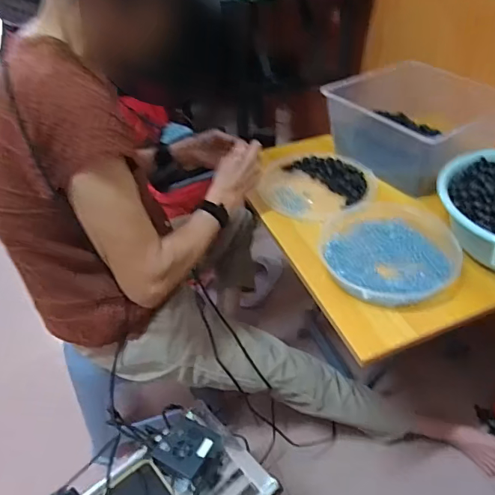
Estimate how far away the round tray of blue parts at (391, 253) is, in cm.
77.4
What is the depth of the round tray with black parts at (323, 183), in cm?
92.4
